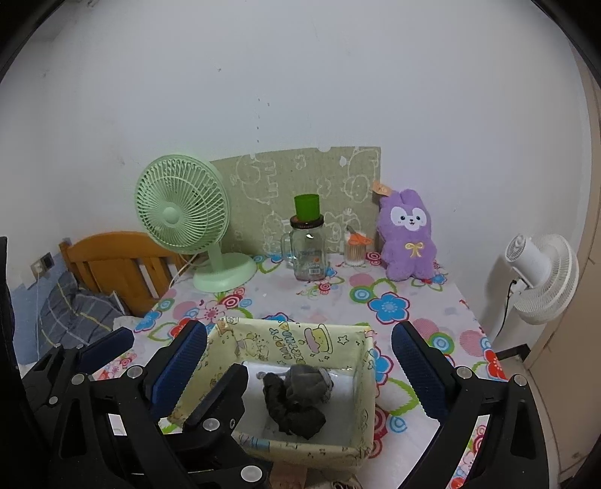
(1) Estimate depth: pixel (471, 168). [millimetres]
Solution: About 470 millimetres
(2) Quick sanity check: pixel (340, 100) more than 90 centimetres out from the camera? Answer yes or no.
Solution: No
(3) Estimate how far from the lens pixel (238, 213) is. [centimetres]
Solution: About 62.0 centimetres
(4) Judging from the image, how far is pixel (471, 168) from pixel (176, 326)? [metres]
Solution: About 0.823 metres
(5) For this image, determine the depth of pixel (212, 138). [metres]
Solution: About 0.525 metres
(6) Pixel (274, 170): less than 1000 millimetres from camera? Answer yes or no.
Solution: Yes
